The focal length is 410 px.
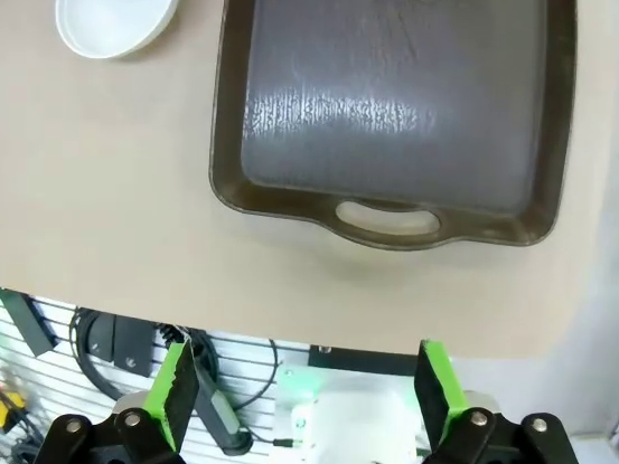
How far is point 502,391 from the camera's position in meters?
1.428

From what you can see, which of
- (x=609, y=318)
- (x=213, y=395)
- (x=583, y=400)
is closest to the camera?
(x=213, y=395)

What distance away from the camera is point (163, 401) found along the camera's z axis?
10.0 cm

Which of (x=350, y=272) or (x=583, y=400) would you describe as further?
(x=583, y=400)

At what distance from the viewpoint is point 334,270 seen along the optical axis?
0.352 metres

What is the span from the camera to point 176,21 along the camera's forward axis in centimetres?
30.3

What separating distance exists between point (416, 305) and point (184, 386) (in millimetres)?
275

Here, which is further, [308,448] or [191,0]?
[308,448]

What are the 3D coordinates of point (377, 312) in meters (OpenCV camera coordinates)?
(0.062, 0.073, 0.360)

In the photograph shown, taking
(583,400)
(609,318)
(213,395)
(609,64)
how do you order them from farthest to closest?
(583,400) > (609,318) > (213,395) > (609,64)

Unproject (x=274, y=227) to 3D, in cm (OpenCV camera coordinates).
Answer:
(-2.9, -0.4, 34.5)

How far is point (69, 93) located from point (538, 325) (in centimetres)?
50.9

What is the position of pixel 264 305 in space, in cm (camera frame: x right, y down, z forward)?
(-4.1, 6.7, 36.4)

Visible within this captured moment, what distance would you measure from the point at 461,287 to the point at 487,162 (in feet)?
0.375

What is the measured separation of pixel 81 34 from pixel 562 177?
423 millimetres

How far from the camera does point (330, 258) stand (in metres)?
0.349

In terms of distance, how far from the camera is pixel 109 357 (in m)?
0.546

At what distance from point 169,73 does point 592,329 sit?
1719mm

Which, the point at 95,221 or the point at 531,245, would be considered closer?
the point at 531,245

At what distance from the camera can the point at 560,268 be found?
340 millimetres

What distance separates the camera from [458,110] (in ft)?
1.006

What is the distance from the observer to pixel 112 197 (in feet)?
1.134

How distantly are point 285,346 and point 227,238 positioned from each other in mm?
243
